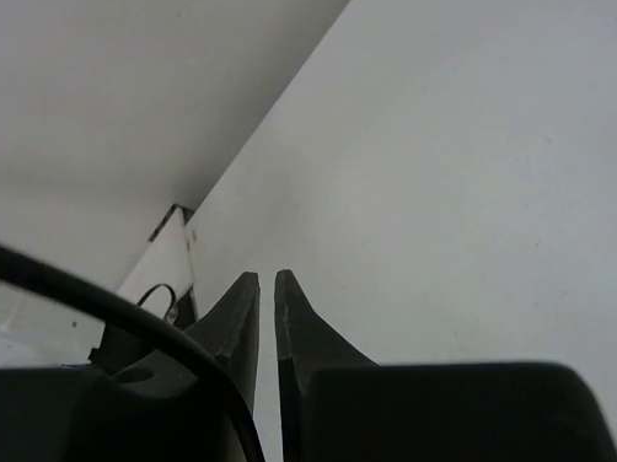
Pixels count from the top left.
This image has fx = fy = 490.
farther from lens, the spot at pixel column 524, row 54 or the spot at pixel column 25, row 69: The spot at pixel column 25, row 69
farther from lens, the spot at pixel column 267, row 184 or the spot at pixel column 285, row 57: The spot at pixel column 285, row 57
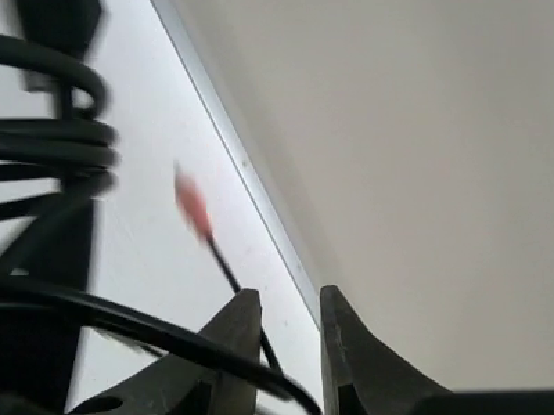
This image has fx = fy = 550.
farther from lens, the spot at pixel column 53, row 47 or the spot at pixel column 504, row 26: The spot at pixel column 504, row 26
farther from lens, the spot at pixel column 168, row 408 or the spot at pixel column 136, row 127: The spot at pixel column 136, row 127
